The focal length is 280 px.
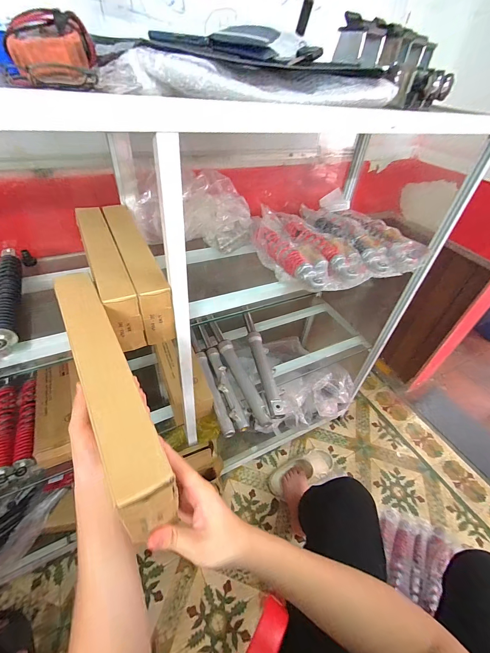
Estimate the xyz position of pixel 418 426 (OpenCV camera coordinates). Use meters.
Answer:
(0.834, 0.480, 1.359)

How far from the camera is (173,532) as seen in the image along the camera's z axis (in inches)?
11.69

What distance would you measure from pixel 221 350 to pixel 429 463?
3.474 ft

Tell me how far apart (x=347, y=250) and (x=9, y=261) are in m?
0.80

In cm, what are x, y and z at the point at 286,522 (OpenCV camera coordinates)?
(15.1, 71.1, 102.6)

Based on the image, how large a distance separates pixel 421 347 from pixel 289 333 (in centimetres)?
64.6

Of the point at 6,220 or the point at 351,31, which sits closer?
the point at 351,31

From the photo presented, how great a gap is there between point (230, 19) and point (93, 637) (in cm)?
106.4

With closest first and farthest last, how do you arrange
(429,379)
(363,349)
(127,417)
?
1. (127,417)
2. (363,349)
3. (429,379)

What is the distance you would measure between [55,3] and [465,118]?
883mm

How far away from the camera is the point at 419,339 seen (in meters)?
1.36

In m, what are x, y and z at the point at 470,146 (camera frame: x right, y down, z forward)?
(0.731, -0.584, 0.920)

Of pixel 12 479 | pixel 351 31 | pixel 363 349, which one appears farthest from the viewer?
pixel 363 349

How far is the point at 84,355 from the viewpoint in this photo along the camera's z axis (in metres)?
0.34

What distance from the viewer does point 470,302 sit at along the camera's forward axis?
3.673 ft

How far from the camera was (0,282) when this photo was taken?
55.7 centimetres

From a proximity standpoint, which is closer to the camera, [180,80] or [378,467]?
[180,80]

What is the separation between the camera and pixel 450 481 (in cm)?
118.2

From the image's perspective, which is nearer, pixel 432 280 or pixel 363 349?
pixel 363 349

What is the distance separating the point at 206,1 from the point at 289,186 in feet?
1.84

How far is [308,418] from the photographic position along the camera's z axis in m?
1.07

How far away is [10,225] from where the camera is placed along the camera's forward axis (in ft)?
2.24

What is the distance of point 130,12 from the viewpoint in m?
0.57
